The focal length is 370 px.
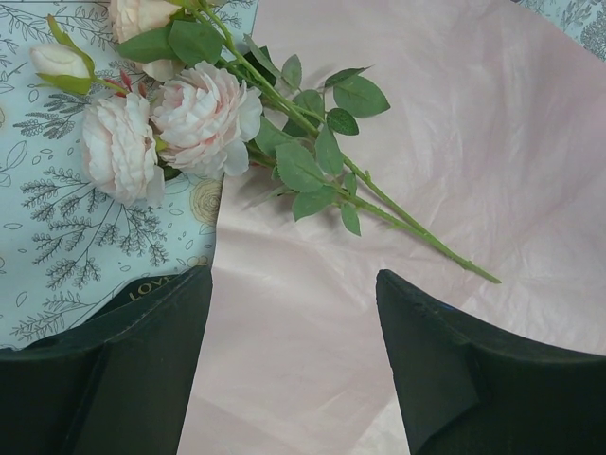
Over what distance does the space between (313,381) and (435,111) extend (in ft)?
0.960

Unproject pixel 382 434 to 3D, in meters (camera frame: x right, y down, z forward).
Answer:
(0.093, 0.218, 0.394)

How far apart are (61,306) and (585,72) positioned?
0.608 m

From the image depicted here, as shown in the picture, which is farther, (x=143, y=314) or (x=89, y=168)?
(x=89, y=168)

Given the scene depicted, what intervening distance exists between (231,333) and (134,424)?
0.241m

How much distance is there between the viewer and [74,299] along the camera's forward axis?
269 millimetres

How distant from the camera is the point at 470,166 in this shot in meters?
0.399

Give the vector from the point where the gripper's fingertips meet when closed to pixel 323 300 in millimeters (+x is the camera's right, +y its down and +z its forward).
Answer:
(27, 47, 199)

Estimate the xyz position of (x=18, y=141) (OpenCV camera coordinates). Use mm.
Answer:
(-185, -59, 244)

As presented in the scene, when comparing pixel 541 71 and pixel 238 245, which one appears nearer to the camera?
pixel 238 245

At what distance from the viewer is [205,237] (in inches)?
11.83

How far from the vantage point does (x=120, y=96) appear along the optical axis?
24.8 centimetres

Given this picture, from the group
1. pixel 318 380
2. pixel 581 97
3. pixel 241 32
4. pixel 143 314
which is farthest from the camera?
pixel 581 97

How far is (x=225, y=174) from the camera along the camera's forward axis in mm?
296

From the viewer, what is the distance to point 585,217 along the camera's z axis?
19.18 inches

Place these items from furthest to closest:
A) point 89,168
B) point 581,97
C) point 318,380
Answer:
point 581,97 > point 318,380 > point 89,168

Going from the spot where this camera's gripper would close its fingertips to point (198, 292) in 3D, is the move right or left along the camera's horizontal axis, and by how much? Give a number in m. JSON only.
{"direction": "left", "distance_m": 0.034}

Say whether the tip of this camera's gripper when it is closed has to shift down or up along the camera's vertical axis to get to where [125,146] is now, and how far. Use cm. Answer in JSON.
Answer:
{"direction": "up", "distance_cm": 6.8}

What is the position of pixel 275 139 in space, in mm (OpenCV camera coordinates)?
(-14, -63, 259)

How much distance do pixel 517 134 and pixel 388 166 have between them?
182 millimetres

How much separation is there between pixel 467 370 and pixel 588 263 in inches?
21.59

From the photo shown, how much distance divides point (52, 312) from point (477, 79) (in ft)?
1.461

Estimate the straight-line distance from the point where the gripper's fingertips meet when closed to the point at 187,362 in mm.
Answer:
51

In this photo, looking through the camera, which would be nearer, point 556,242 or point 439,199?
point 439,199

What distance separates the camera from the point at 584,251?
48.7 centimetres

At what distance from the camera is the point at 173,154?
9.13 inches

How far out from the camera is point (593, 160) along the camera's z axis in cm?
48.0
